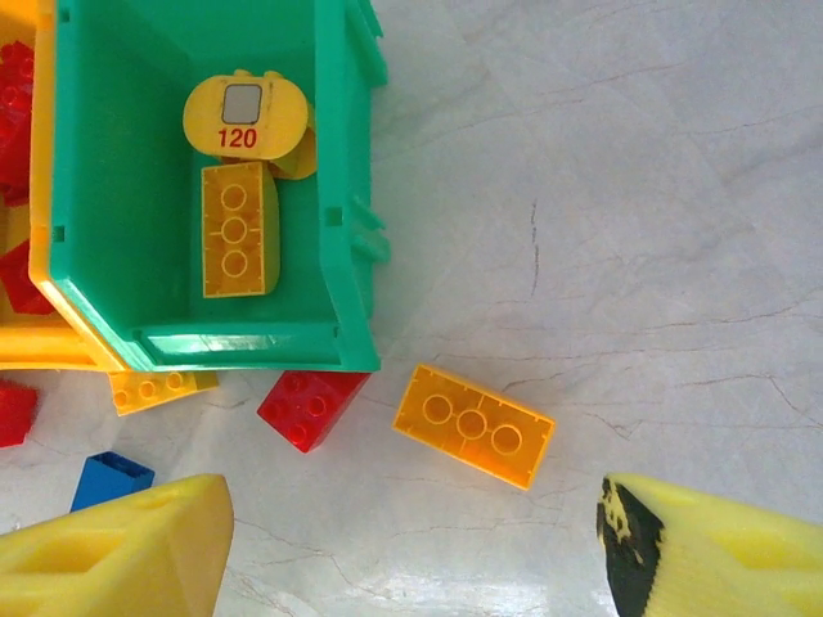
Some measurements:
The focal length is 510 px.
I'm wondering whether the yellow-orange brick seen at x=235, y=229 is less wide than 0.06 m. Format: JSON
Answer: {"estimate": true}
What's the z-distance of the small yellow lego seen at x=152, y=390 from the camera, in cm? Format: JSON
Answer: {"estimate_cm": 25.1}
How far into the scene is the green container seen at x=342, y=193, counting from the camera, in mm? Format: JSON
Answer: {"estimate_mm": 175}
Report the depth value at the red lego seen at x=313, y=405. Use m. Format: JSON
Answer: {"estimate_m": 0.231}
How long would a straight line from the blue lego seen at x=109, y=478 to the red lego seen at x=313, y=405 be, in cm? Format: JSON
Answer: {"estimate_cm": 12.2}
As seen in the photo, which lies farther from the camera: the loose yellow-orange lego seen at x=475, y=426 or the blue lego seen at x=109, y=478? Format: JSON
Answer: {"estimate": "blue lego"}
